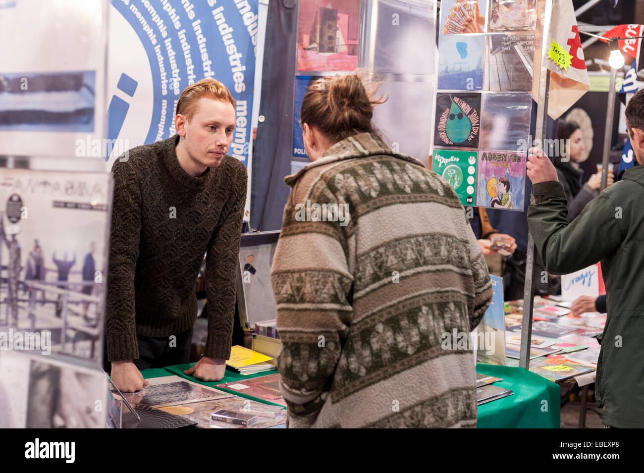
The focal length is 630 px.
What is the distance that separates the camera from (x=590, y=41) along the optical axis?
17.1 feet

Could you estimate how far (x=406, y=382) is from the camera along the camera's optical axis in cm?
140

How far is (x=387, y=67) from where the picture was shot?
3.21m

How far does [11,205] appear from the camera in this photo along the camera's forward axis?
1.08m

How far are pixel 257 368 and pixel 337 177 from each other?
4.42ft

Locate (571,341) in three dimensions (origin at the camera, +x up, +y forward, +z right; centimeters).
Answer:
(-55, 331, 131)

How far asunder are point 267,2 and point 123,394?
2434mm

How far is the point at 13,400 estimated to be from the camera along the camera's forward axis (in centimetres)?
111

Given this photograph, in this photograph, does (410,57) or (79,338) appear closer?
(79,338)

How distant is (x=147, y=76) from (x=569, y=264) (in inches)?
90.0

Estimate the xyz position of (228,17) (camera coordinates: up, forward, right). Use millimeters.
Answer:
(1180, 3391, -506)

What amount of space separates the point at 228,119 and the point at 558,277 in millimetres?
3010

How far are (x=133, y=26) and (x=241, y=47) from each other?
57 cm

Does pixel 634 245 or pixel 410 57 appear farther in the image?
pixel 410 57

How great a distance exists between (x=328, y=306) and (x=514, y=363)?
1.71m

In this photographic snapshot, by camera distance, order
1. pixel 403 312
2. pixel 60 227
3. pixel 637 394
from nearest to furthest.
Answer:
pixel 60 227, pixel 403 312, pixel 637 394

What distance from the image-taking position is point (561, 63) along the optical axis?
243cm

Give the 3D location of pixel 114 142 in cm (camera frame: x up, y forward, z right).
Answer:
(48, 321, -106)

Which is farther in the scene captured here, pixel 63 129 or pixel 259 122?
pixel 259 122

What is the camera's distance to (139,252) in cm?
226

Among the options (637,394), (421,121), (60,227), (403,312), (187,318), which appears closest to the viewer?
(60,227)

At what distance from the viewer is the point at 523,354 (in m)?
2.60

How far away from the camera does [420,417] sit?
1413 mm
